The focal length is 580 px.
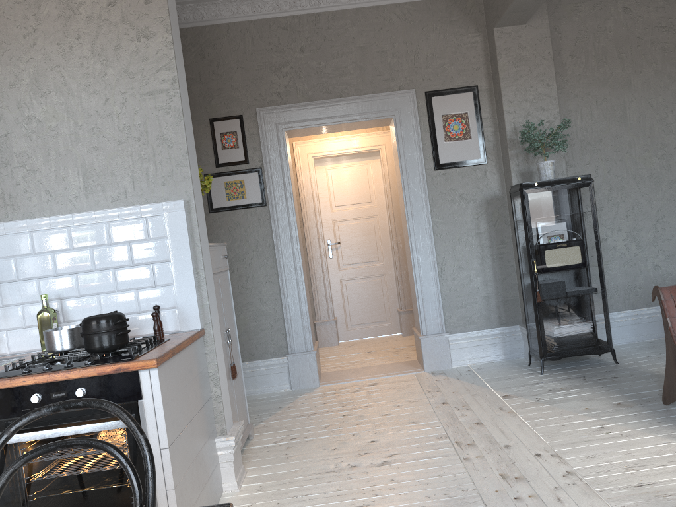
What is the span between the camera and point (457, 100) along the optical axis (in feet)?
16.4

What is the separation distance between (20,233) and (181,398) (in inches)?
49.1

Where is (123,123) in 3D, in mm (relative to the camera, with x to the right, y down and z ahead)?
(-1218, -661, 2965)

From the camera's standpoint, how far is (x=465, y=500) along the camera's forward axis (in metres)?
2.58

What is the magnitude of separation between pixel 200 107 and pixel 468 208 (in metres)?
2.43

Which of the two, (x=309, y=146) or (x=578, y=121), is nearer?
(x=578, y=121)

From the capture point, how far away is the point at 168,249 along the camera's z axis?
295 cm

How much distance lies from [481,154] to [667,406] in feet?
8.12

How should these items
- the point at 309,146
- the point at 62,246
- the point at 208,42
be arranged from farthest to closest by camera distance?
the point at 309,146 > the point at 208,42 > the point at 62,246

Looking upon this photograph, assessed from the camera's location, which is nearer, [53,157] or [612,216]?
[53,157]

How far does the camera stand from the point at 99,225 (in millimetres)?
2931

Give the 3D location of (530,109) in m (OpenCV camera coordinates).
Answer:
(1.38, -1.18, 4.82)

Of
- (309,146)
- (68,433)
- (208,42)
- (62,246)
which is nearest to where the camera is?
(68,433)

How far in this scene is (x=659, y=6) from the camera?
5.04 m

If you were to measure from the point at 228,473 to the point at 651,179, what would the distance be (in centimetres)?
420

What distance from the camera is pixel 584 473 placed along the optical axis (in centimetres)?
270

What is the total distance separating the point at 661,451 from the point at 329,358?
3717 millimetres

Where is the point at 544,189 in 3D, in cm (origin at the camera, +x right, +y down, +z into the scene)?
(137, -48, 442)

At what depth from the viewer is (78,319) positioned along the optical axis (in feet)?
9.64

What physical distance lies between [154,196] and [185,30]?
2523 millimetres

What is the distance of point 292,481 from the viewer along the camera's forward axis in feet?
9.96

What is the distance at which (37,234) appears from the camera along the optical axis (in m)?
2.92

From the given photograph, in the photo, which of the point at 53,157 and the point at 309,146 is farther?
the point at 309,146
